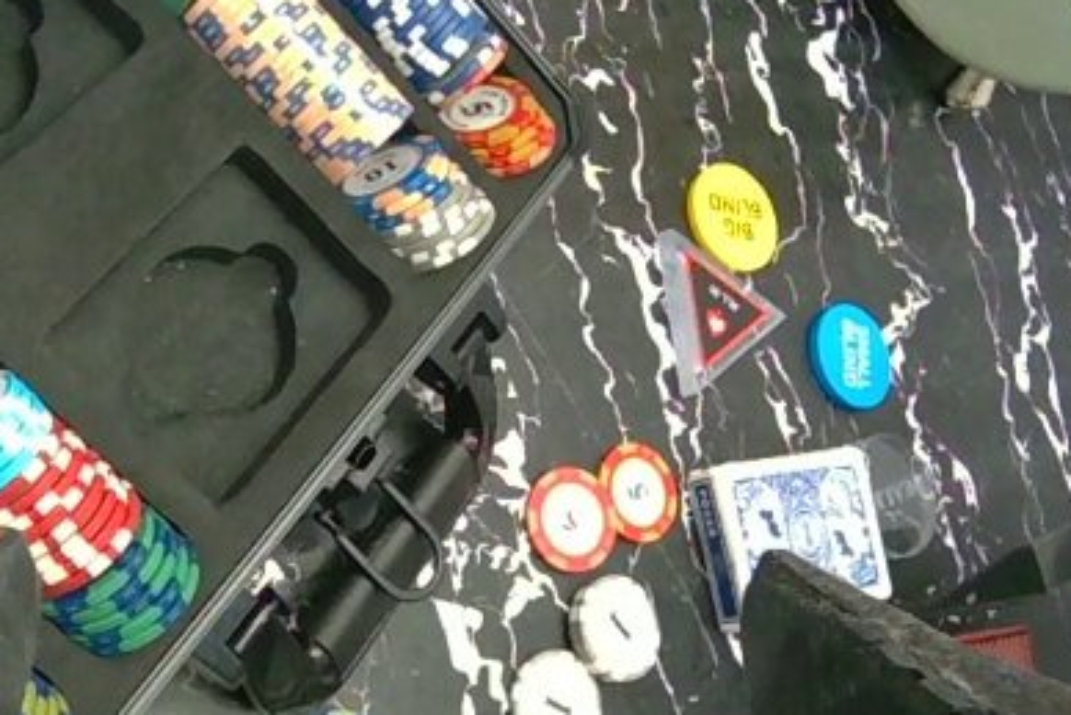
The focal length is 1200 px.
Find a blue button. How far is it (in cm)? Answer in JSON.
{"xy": [846, 332], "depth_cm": 55.6}
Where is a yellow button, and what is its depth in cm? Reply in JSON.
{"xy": [732, 213], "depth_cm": 53.3}
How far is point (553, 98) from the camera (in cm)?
43.1
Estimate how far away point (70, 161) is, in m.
0.33
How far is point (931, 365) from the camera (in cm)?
59.4
